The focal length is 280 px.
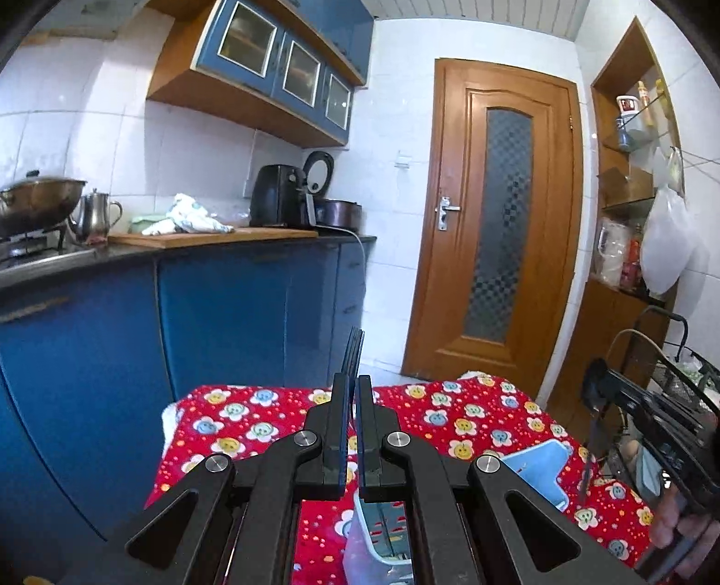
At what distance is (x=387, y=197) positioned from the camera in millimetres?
1526

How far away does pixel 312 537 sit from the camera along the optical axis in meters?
0.18

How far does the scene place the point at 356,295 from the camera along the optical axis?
1529mm

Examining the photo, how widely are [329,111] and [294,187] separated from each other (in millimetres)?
527

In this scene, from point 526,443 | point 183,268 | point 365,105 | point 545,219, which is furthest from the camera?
point 365,105

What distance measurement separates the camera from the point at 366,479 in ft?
0.21

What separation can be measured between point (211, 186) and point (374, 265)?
38.14 inches

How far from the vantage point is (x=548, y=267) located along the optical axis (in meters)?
1.27

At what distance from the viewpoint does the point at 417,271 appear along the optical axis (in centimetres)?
152.5

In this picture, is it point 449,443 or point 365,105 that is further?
point 365,105

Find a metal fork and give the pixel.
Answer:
(353, 352)

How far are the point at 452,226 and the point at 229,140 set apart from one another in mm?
1177

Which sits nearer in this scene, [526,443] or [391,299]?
[526,443]

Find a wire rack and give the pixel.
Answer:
(660, 361)

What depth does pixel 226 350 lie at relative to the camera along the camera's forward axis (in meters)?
0.69

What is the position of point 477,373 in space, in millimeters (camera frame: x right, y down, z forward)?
(249, 169, 552)

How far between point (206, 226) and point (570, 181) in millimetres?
1634

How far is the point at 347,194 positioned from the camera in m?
1.60

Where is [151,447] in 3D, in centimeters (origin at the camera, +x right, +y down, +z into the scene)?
(-48.6, 35.3, 45.8)
